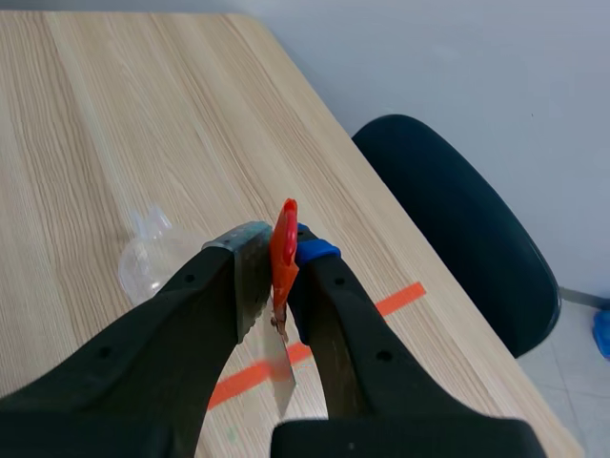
**i need the depth for the spot at (81, 392)
In inches, please. Round it.**
approximately 2in

**Let me check the distance from the spot at (513, 177) to the spot at (78, 55). In inches, please. Round it.**
approximately 43in

**Can you tell how far the spot at (532, 197) is from the camera, in inches? Round it.**
approximately 45in

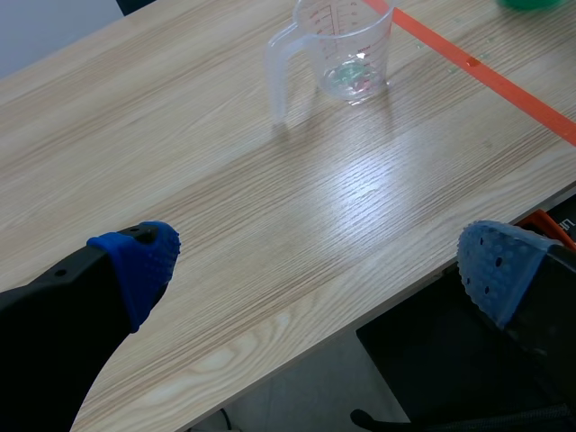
**i need the depth for the spot at (274, 68)
In inches, please. Round it.**
approximately 13in

**Let me check the distance from the spot at (274, 68) to the spot at (431, 162). In inches, please. Round it.**
approximately 7in

**Can you tell how far the spot at (431, 162) is from the camera, in inches? Round it.**
approximately 13in

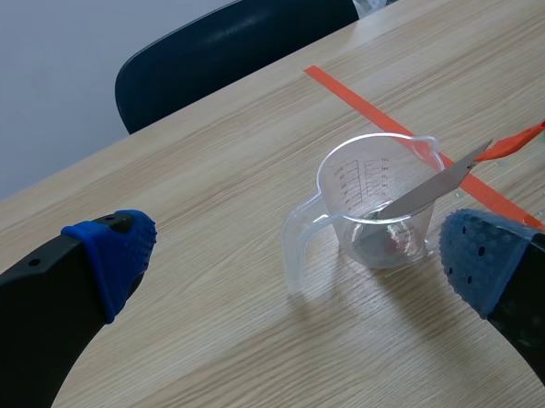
**i need the depth for the spot at (103, 159)
In inches, please. Round it.**
approximately 21in

**Let me check the distance from the spot at (438, 95) to the spot at (346, 230). In inches, please. Round it.**
approximately 11in

**Can you tell how far the spot at (259, 383) is from the camera, in inches? Round it.**
approximately 11in

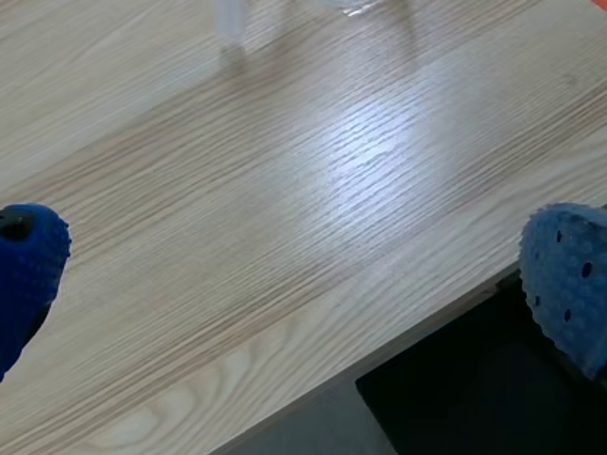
**i need the depth for the spot at (434, 358)
In inches, please. Round it.**
approximately 19in

**Let me check the distance from the spot at (383, 302) to the spot at (283, 21). In inches, please. Round it.**
approximately 8in

**Can you tell how far the spot at (286, 247) is from the camera, in inches? Round it.**
approximately 12in

